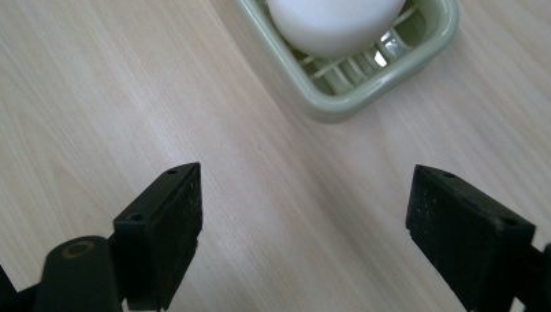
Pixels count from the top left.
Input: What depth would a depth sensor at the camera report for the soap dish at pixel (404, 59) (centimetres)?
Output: Its depth is about 14.1 centimetres.
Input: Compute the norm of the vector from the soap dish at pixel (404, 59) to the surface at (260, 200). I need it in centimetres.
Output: Approximately 10.9 centimetres.
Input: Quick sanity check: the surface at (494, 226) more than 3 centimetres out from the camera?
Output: yep
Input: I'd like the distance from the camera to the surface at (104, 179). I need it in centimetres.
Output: Estimated at 19.0 centimetres.
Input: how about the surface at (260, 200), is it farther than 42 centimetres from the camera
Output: nope
